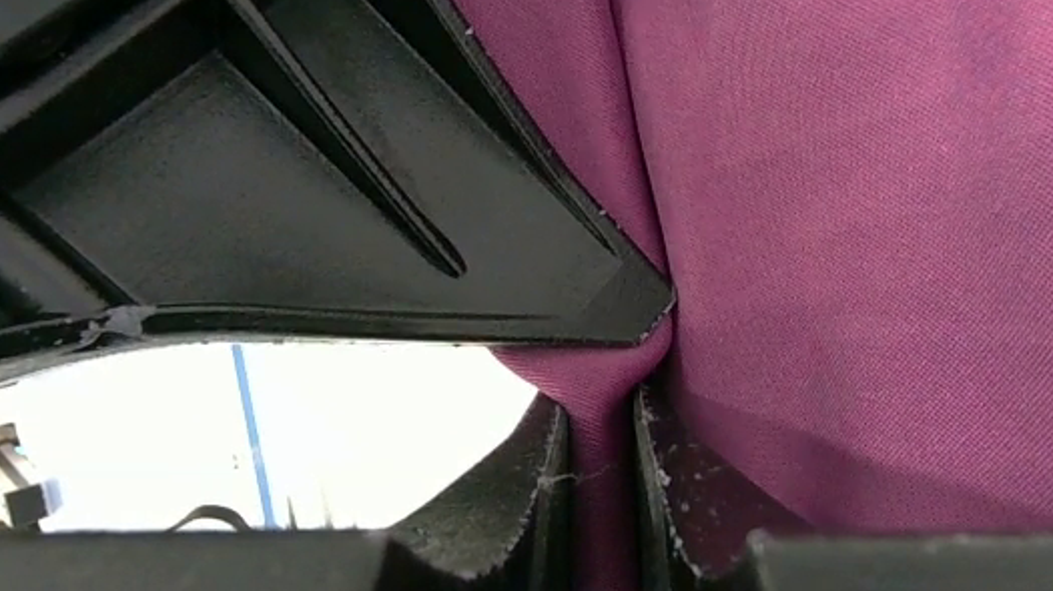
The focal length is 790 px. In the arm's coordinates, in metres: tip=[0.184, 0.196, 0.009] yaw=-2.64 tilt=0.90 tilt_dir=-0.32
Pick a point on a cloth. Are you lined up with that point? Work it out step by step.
Cloth: pixel (901, 71)
Where the gripper would land if it went straight down: (623, 388)
Gap right in the image ≈ 0.050 m
Gap up in the image ≈ 0.058 m
Image right, in the arm's axes = (cos(yaw), sin(yaw)) = (cos(-2.64), sin(-2.64)) = (-0.877, -0.481)
Image up, in the arm's axes = (-sin(yaw), cos(yaw)) = (0.481, -0.877)
Move = gap right · image right + gap up · image up = 0.050 · (-0.877, -0.481) + 0.058 · (0.481, -0.877) = (-0.016, -0.075) m
Target = tip + move = (0.184, 0.196) + (-0.016, -0.075) = (0.168, 0.121) m
Distance to move = √((-0.016)² + (-0.075)²) = 0.077 m
Lined up (within 0.02 m)? 0.077 ≥ 0.02, so no
